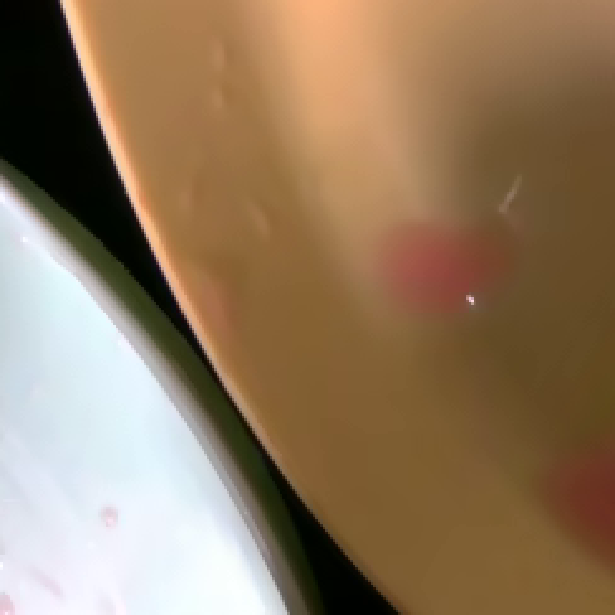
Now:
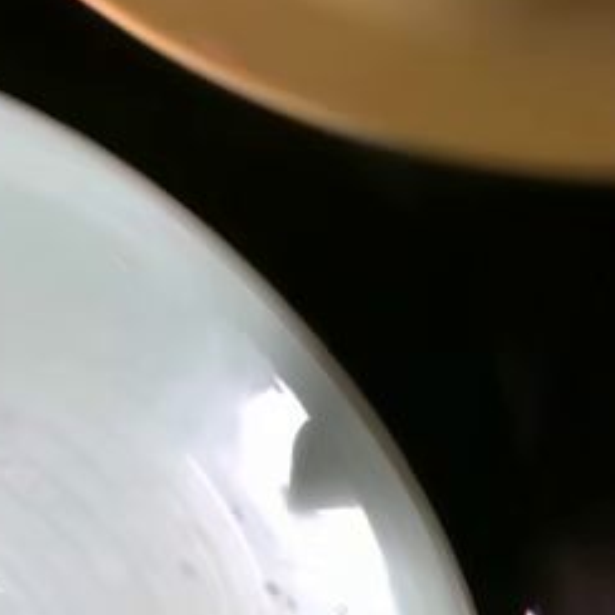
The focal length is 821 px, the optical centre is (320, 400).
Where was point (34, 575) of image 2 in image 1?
out of view
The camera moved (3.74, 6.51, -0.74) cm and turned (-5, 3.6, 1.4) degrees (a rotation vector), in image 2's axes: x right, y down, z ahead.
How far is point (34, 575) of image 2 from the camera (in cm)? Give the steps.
Same point in image 1: out of view, so can't triangulate
Estimated depth ≈ 12.5 cm
